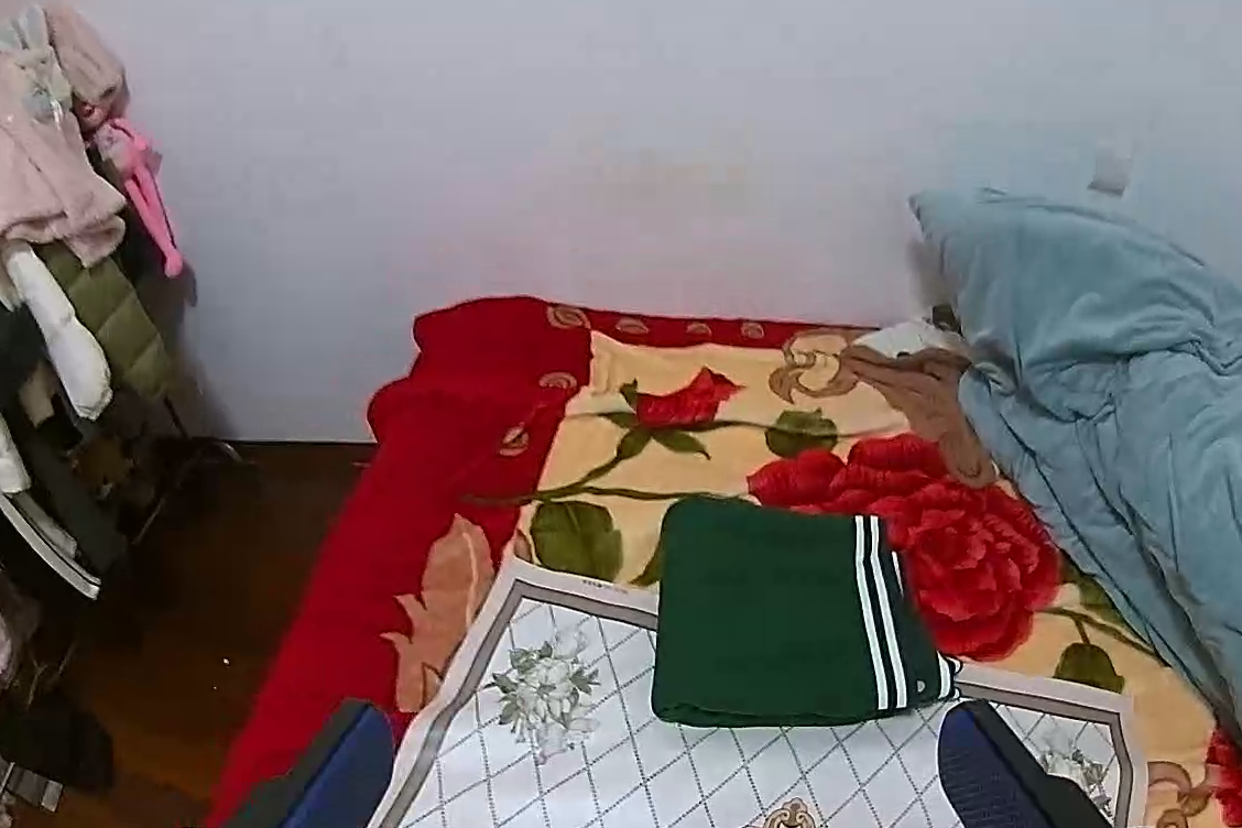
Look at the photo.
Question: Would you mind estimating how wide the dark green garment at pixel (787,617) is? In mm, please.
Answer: 355 millimetres.

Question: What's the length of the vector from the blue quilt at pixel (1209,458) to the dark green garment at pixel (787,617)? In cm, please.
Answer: 69.8 centimetres.

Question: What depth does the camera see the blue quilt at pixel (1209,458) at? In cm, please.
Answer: 75.4 centimetres.

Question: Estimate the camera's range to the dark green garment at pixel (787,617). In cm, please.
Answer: 85.3 centimetres.

